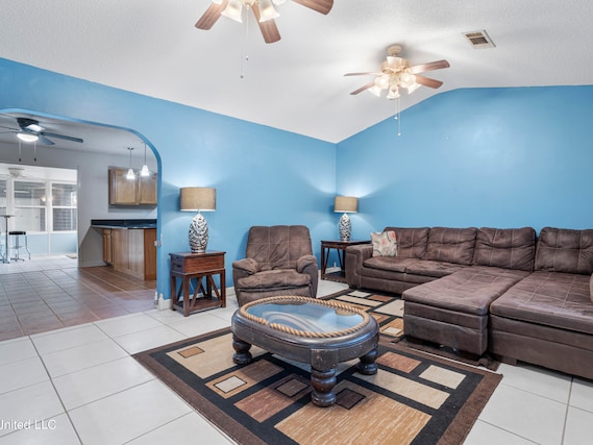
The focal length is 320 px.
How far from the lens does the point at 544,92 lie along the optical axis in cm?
398

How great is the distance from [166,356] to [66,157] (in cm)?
624

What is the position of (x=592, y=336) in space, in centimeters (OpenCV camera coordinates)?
(196, 75, 212)

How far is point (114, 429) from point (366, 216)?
4.75m

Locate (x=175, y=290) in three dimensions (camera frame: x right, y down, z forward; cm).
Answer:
(-146, 82, 390)

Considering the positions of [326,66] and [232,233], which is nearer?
[326,66]

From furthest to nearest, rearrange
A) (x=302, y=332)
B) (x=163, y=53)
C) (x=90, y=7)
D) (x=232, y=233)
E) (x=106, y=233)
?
(x=106, y=233) → (x=232, y=233) → (x=163, y=53) → (x=90, y=7) → (x=302, y=332)

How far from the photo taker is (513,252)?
3.96m

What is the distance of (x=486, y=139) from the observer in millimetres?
4448

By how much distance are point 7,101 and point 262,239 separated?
2900 millimetres

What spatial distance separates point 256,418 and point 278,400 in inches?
8.0

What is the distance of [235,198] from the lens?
4551 mm

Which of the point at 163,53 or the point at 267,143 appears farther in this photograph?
the point at 267,143

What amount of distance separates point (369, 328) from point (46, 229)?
33.1ft

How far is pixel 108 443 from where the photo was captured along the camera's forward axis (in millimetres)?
1617

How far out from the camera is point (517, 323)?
2.41 m

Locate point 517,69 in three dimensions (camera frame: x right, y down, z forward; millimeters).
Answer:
(2467, -1709, 3576)

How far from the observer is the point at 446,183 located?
190 inches

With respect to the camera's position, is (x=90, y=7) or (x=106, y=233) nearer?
(x=90, y=7)

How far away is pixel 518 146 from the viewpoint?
4.19 meters

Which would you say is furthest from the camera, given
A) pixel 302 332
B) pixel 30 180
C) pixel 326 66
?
pixel 30 180

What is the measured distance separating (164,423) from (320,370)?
0.91 metres

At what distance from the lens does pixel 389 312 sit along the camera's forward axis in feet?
12.3
